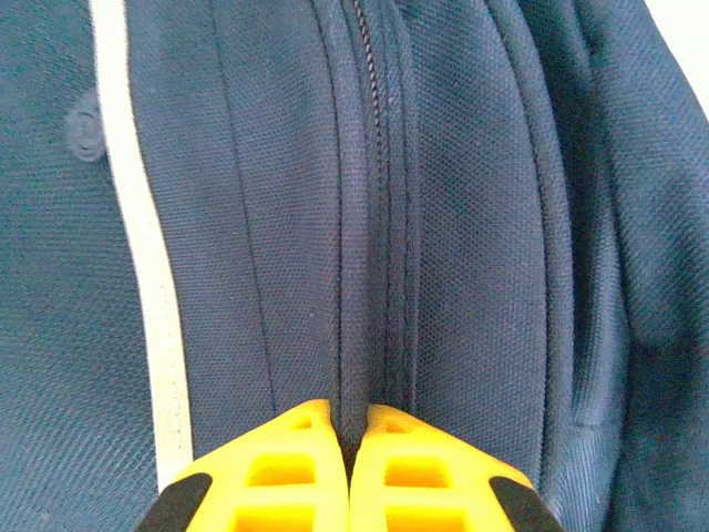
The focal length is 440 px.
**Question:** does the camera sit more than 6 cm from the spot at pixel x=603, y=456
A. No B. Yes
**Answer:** B. Yes

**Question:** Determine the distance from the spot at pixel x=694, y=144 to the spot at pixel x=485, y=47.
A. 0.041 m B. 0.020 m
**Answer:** A. 0.041 m

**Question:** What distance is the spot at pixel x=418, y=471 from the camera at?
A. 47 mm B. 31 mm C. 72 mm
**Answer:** C. 72 mm

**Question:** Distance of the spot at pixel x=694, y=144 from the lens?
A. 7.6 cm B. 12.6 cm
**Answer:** A. 7.6 cm

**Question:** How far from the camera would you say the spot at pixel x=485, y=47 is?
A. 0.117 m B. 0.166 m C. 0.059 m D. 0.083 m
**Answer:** D. 0.083 m

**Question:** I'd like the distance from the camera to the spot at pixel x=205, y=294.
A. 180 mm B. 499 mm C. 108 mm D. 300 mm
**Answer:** C. 108 mm

